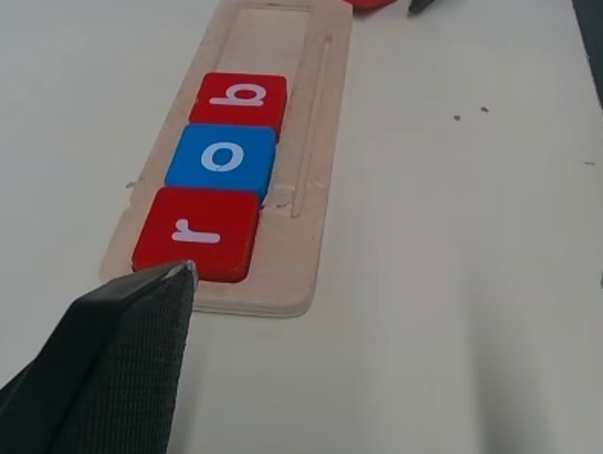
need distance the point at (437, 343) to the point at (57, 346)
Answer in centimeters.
The distance is about 13.4 centimeters.

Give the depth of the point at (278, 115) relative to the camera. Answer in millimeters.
I'd say 244 millimeters.

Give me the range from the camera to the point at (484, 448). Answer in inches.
Approximately 6.4 inches.

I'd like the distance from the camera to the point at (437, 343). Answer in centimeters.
Roughly 18.4 centimeters.

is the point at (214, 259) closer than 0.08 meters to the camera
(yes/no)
No

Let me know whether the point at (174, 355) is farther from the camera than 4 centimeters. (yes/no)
Yes

